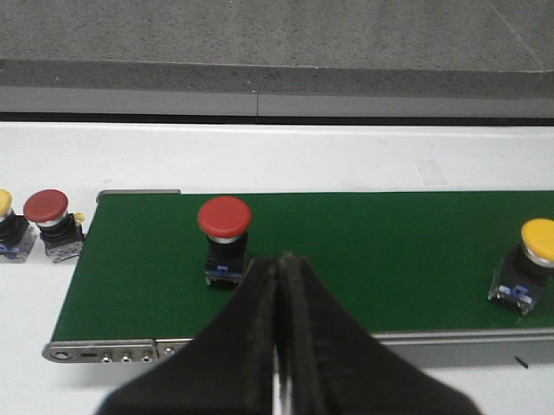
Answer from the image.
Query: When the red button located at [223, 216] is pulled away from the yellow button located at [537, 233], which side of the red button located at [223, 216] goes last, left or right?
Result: right
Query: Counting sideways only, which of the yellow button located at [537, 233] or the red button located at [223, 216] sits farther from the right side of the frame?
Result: the red button
